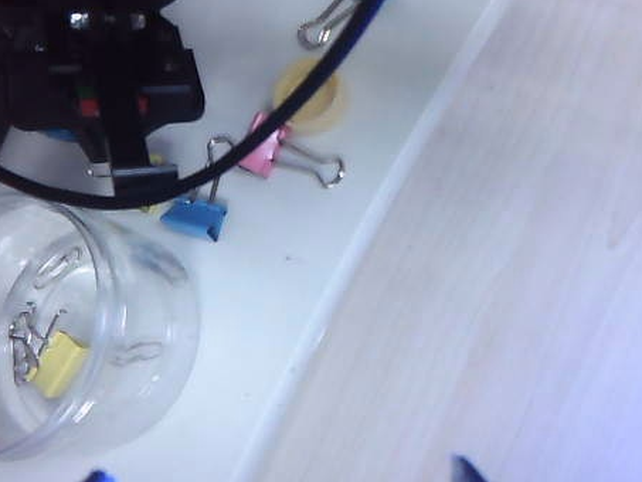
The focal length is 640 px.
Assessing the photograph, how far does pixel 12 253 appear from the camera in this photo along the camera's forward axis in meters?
0.302

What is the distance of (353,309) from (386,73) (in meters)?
0.118

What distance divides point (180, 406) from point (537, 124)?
0.216 m

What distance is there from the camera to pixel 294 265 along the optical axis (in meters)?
0.281

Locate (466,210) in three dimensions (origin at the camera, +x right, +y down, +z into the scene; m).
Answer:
(0.073, -0.015, 0.320)

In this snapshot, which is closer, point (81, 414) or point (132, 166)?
point (132, 166)

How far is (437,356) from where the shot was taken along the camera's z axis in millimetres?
309

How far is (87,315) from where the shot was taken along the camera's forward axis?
30.3cm

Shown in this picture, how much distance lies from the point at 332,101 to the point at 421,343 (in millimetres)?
124

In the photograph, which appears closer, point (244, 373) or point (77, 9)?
point (77, 9)

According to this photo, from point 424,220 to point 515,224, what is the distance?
4.5 cm

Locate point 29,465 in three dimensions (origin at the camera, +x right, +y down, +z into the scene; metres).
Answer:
(-0.131, 0.101, 0.299)

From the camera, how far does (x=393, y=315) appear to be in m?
0.320

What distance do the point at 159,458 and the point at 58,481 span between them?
0.164 feet

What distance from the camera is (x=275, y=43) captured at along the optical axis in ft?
1.010

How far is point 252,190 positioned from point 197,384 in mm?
89

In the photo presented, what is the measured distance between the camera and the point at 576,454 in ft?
0.925

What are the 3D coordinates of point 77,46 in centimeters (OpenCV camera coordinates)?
(-7.2, -5.8, 19.2)

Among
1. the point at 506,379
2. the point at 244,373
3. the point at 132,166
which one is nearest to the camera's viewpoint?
the point at 132,166

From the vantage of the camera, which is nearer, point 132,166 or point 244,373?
point 132,166

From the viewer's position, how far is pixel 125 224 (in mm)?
311

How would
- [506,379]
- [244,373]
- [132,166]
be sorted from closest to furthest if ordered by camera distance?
[132,166] < [244,373] < [506,379]

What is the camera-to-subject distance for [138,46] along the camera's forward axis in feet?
0.663
